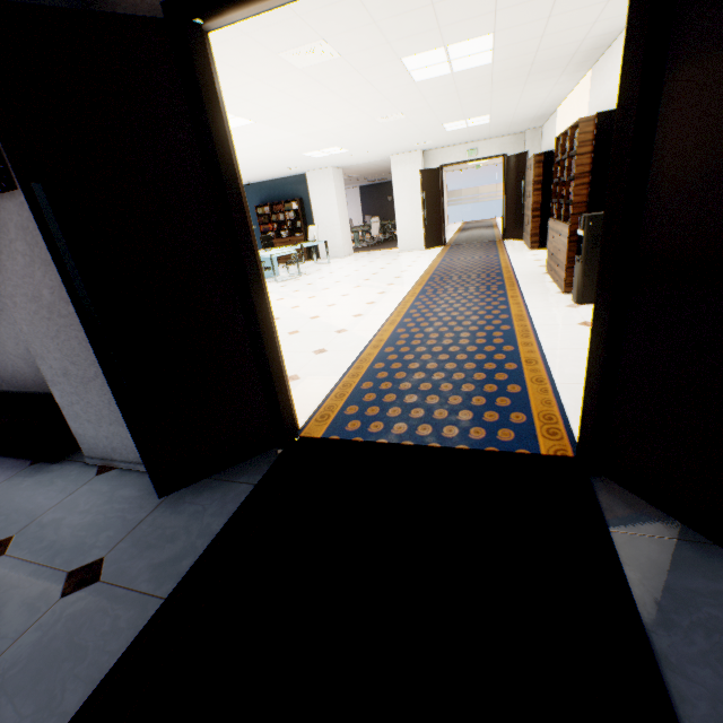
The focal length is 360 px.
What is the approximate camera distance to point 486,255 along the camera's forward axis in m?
9.41

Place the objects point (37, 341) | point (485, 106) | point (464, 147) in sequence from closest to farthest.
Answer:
1. point (37, 341)
2. point (485, 106)
3. point (464, 147)

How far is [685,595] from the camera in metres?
1.38

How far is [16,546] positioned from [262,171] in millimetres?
11269

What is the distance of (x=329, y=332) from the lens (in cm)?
508

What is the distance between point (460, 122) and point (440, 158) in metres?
3.82

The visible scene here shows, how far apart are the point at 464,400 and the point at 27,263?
3017 millimetres

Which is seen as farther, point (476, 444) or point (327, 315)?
point (327, 315)

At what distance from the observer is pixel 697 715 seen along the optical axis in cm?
108

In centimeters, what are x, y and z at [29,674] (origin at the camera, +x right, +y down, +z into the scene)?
(-131, 124, 143)

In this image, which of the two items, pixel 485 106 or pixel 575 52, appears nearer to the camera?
pixel 575 52

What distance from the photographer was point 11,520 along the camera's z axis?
90.3 inches

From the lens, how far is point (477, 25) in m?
3.50

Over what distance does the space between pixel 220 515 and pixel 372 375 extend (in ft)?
6.19

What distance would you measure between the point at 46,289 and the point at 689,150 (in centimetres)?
318

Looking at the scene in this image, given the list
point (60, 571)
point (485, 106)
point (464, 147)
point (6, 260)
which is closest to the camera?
point (60, 571)

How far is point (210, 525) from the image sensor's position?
6.65ft

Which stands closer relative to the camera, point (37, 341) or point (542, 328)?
point (37, 341)

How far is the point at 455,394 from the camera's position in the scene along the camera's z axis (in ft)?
9.82

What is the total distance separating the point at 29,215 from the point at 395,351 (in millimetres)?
3100

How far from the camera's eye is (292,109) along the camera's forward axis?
5289 mm

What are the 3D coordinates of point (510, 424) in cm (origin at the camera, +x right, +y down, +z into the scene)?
(104, 44, 252)

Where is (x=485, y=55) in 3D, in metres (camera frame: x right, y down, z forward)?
(1.47, -3.64, 4.30)
